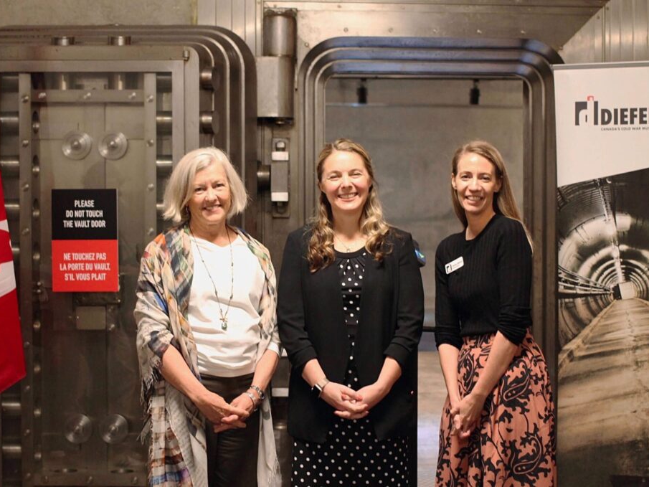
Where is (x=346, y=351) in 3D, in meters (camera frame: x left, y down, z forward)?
(-0.06, 0.29, 1.96)

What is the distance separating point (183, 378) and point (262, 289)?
1.13 feet

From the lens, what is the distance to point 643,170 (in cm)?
293

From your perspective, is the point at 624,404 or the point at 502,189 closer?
the point at 502,189

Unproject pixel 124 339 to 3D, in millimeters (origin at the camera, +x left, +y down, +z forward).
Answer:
(761, 365, 2733)

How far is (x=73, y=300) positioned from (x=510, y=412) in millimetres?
1669

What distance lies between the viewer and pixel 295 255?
6.69 ft

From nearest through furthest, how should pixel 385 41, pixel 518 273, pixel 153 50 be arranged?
pixel 518 273 → pixel 153 50 → pixel 385 41

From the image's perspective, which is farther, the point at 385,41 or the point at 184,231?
the point at 385,41

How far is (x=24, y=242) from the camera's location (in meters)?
2.71

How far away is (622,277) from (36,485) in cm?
244

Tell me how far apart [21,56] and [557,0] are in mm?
2232

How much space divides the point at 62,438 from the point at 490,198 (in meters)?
1.84

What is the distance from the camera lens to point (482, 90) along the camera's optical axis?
7.63m

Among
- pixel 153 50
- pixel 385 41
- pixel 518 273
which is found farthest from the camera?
pixel 385 41

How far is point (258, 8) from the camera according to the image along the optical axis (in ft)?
10.1

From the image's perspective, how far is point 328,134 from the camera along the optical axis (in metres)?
7.49

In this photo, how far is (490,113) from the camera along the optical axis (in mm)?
7616

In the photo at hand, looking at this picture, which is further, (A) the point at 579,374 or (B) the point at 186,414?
(A) the point at 579,374

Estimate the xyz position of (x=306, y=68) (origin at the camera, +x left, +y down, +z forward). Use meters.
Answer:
(0.08, -0.76, 3.14)

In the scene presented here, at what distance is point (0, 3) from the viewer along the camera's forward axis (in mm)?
3068

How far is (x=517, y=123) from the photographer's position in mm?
7683

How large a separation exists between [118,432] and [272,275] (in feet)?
3.54
